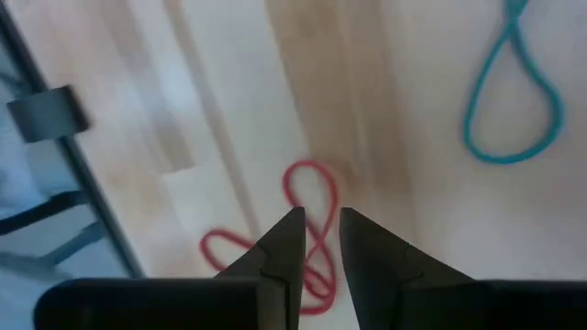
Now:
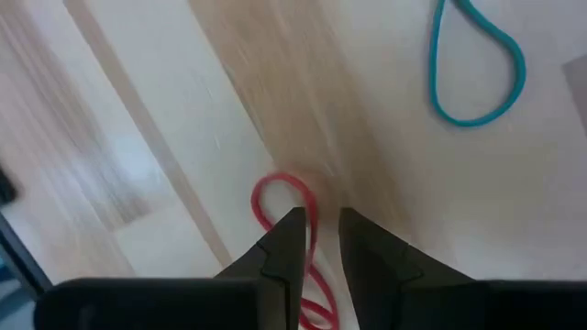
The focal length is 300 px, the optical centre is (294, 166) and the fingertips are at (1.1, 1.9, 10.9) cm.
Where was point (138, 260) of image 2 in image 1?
[180, 206]
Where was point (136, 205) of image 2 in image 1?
[183, 155]
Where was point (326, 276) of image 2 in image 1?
[331, 253]
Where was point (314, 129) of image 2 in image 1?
[349, 131]
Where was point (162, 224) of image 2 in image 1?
[204, 178]
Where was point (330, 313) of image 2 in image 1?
[330, 281]
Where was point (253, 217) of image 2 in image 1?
[281, 191]
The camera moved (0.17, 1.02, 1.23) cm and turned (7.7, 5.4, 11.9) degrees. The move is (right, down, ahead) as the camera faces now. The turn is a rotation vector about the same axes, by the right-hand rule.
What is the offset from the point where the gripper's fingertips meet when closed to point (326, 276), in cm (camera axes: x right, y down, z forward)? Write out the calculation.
Match in image 1: (331, 253)
Lens distortion: small
With the camera's turn undone = (331, 253) rotated by (-7.7, -5.4, -11.9) degrees = (326, 290)
Shift in y = 290 - 276 = 14 px
Pixels from centre = 290 - 166 = 124 px
Depth = (focal length · move down - pixels from centre · move ahead) / shift = (300 · 1.02 - 124 · 1.23) / 14 = (306 - 152.52) / 14 = 153.48 / 14 = 11.0 cm
Right of the camera = (x - centre x) · depth / focal length = (326 - 294) · 11.0 / 300 = 1.2 cm
Down from the camera = (y - centre y) · depth / focal length = (276 - 166) · 11.0 / 300 = 4.0 cm
Offset = (right, down, depth) - fingertips = (1.2, 4.0, 11.0) - (1.1, 1.9, 10.9) = (0.1, 2.1, 0.1) cm
Between the fingers? no
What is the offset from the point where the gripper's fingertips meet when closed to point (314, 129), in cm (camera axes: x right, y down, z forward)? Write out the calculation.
Match in image 1: (349, 131)
Lens distortion: small
With the camera's turn undone = (349, 131) rotated by (-7.7, -5.4, -11.9) degrees = (316, 164)
Shift in y = 164 - 129 = 35 px
Pixels from centre = 164 - 166 = -2 px
Depth = (focal length · move down - pixels from centre · move ahead) / shift = (300 · 1.02 - (-2) · 1.23) / 35 = (306 - (-2.46)) / 35 = 308.46 / 35 = 8.8 cm
Right of the camera = (x - centre x) · depth / focal length = (314 - 294) · 8.8 / 300 = 0.6 cm
Down from the camera = (y - centre y) · depth / focal length = (129 - 166) · 8.8 / 300 = -1.1 cm
Offset = (right, down, depth) - fingertips = (0.6, -1.1, 8.8) - (1.1, 1.9, 10.9) = (-0.5, -3.0, -2.1) cm
Between the fingers? no
